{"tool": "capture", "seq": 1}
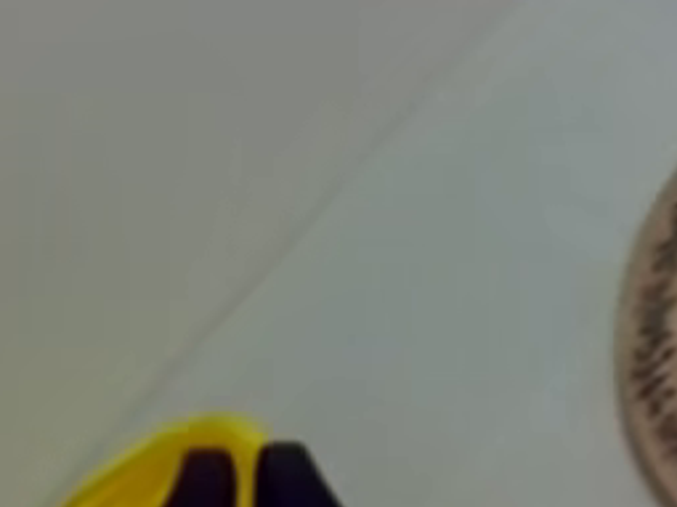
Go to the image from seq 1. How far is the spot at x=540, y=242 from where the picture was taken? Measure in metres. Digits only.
0.629

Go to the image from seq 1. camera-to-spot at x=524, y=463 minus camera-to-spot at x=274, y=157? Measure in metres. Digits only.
-0.160

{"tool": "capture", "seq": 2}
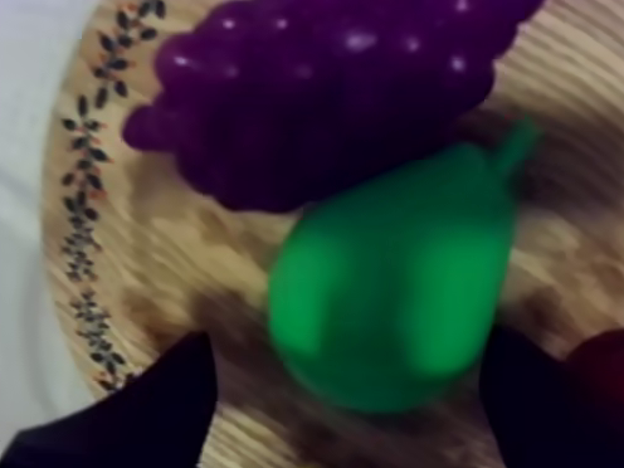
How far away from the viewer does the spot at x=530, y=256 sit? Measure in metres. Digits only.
0.161

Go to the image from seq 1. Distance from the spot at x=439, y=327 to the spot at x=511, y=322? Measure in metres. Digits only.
0.047

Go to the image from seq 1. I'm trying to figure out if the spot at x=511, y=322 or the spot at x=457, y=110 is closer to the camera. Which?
spot at x=511, y=322

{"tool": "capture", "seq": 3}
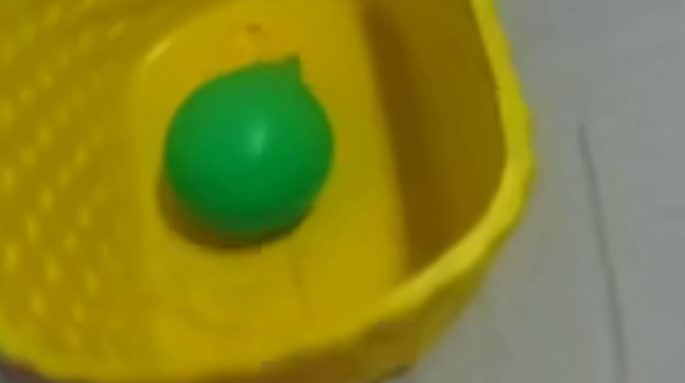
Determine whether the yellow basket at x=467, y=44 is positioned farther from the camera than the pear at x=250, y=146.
No

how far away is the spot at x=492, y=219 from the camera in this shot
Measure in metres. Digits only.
0.273

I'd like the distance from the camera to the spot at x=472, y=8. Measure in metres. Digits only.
0.309

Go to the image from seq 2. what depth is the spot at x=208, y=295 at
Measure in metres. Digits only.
0.197

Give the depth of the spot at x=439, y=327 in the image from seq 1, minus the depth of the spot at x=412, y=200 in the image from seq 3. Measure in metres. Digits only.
0.221

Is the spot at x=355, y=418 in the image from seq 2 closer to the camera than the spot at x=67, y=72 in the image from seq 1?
Yes

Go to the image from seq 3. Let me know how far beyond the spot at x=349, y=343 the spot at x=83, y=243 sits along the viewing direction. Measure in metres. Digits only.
0.104

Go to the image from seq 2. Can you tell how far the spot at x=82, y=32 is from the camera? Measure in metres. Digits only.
0.179

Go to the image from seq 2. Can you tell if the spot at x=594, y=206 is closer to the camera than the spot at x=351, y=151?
No

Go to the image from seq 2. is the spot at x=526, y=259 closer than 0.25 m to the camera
Yes

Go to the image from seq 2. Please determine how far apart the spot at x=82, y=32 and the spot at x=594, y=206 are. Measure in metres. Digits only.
0.215

